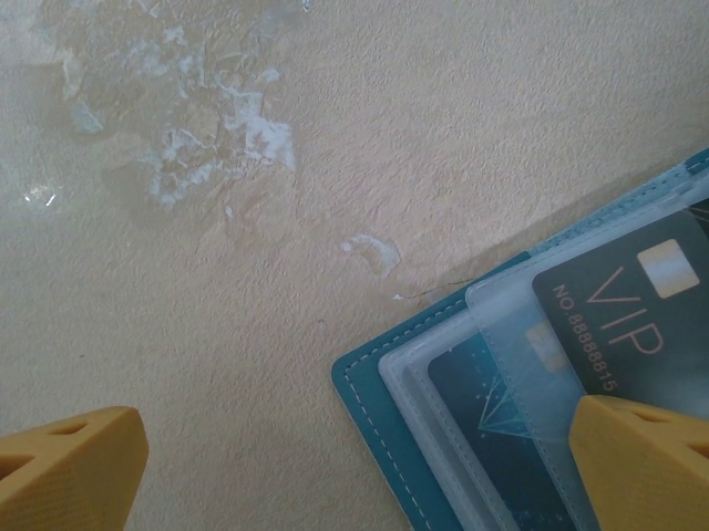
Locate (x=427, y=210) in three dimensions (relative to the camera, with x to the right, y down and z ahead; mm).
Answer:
(20, -14, 113)

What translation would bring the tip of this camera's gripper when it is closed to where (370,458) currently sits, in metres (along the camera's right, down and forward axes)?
(0.004, 0.015, 0.013)

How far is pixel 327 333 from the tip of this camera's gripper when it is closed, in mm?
25

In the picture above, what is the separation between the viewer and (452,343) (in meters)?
0.100

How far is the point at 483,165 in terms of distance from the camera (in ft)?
0.370

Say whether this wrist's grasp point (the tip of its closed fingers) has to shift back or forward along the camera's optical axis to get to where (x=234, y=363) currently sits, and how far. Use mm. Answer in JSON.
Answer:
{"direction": "forward", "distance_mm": 19}

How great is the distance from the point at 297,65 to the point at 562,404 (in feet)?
0.358

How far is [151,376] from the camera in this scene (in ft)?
0.373

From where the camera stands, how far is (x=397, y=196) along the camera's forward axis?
11.4cm

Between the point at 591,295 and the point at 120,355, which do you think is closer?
the point at 591,295

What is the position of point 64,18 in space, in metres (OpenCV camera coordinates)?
(-0.085, -0.073, 0.127)

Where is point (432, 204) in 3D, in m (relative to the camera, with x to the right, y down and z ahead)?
(0.022, -0.015, 0.113)

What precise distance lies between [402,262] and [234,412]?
5.8 centimetres

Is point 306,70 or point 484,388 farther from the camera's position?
point 306,70

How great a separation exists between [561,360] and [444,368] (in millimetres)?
26

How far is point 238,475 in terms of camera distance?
0.359ft

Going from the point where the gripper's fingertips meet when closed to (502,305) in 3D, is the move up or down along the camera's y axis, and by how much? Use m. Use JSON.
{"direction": "up", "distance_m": 0.024}

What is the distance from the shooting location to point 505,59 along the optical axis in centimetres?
11.5

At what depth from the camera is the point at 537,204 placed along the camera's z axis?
0.363ft

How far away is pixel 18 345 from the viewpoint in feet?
0.386

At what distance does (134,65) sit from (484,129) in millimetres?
101

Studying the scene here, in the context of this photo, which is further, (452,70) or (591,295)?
(452,70)

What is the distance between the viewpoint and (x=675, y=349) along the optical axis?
9.1 centimetres

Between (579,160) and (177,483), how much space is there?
0.133m
